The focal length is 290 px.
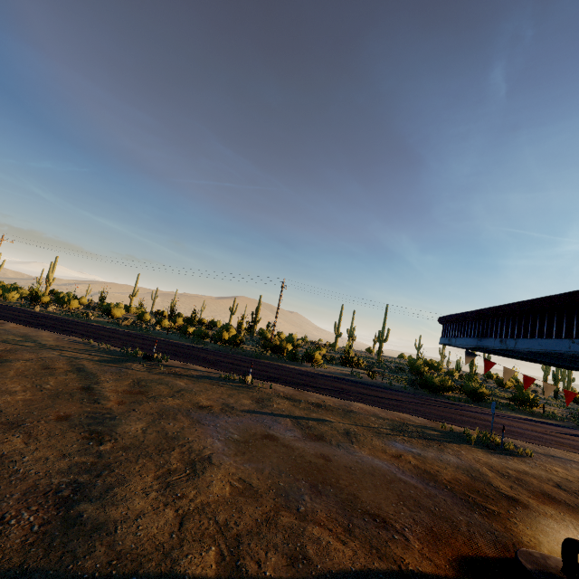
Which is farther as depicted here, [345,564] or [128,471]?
[128,471]

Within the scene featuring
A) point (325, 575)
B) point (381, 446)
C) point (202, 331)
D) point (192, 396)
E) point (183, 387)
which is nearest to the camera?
point (325, 575)

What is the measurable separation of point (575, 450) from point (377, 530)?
1580cm

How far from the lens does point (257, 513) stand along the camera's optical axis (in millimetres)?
5641

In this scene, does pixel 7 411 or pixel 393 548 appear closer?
pixel 393 548

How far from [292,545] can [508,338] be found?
5.17 metres

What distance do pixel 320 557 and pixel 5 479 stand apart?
227 inches

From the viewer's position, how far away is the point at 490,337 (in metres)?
5.65

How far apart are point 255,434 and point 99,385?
6.63 metres

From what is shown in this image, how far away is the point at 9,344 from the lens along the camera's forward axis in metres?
15.1

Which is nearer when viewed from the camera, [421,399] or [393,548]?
[393,548]

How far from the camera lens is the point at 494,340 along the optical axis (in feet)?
18.1

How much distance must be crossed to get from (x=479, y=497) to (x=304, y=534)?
19.4 feet

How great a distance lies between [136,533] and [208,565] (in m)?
1.28

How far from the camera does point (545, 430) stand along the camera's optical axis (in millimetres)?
18406

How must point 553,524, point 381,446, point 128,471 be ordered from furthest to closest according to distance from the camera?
point 381,446, point 553,524, point 128,471

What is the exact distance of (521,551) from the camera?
5.78 m

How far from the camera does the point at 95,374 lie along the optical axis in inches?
500

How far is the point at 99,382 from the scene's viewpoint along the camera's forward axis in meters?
11.7

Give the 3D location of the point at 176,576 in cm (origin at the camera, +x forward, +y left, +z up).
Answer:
(395, 153, -391)

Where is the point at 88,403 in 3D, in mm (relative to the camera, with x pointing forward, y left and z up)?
(9391, 6529, -3712)

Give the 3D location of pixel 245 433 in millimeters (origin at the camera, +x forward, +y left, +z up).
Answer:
(9328, 1414, -4649)

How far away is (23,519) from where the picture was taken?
4.41 m
